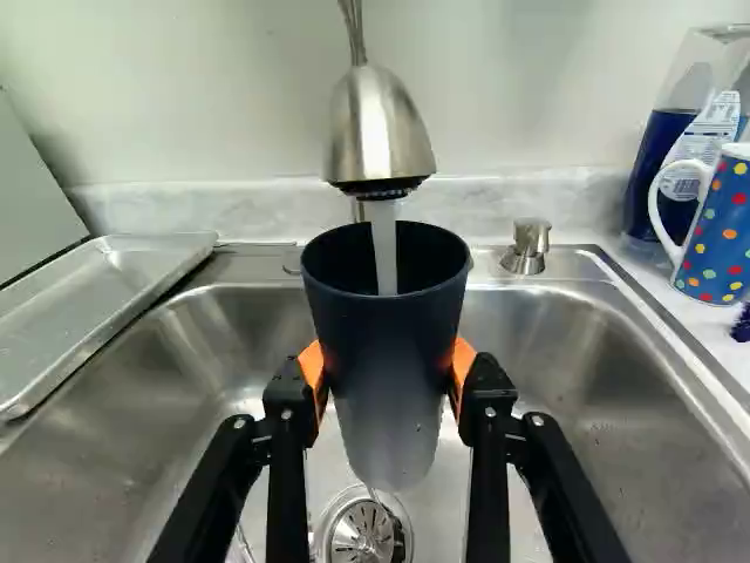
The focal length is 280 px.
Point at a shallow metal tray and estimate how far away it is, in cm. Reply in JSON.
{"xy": [100, 305], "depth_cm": 35.9}
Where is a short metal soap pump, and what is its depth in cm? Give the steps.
Location: (527, 246)
Edges: (520, 273), (531, 218)
Apparent size = sqrt((531 - 520)^2 + (273 - 218)^2) = 56 px
Actual size: about 6.7 cm
Distance from the camera = focal length * actual size / apparent size = 280 * 6.7 / 56 = 33.5 cm
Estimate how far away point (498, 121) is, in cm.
37.1
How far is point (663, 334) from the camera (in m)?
0.254
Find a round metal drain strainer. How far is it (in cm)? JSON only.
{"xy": [361, 534], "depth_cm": 32.5}
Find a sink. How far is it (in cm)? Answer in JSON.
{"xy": [574, 353], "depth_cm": 33.2}
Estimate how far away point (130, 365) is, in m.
0.311
